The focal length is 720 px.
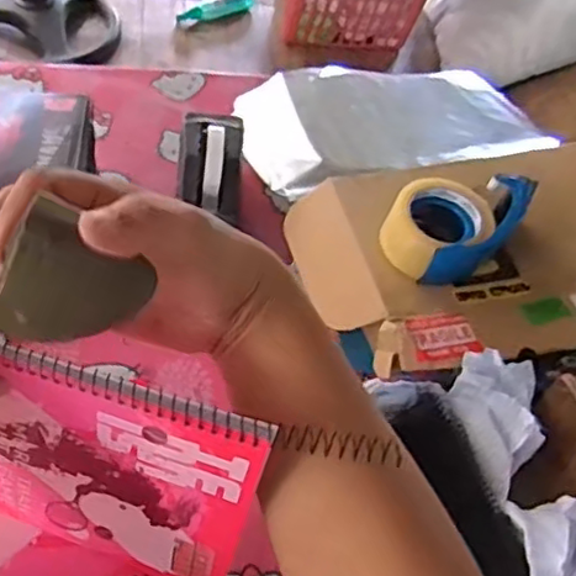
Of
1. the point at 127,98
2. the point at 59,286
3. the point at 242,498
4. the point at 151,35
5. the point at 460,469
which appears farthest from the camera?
the point at 151,35

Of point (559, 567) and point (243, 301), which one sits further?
point (559, 567)

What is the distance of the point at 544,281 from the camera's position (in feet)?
2.80

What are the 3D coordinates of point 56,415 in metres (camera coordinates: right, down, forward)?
(-0.114, 0.062, 0.335)

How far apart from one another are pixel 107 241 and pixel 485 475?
1.785ft

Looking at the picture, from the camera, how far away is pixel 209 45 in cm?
186.5

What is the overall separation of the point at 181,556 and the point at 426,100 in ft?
2.77

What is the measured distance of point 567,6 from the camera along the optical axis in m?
1.76

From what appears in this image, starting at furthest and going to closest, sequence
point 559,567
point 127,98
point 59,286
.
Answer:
point 127,98, point 559,567, point 59,286

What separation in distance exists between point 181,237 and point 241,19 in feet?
5.90

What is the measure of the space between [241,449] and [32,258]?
12.6 cm

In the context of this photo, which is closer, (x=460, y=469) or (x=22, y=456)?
(x=22, y=456)

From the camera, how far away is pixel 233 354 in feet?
1.17

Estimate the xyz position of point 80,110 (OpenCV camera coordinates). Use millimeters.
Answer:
(-244, -205, 834)

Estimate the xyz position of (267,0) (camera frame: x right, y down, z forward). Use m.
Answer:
(-0.075, -0.748, 2.034)

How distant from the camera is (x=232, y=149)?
2.881ft

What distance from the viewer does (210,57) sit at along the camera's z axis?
1.83 m

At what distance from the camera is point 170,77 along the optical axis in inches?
43.14

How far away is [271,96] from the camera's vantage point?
1.05 metres

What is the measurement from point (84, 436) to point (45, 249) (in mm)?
112

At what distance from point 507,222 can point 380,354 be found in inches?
7.56

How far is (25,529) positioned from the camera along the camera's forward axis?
404 mm
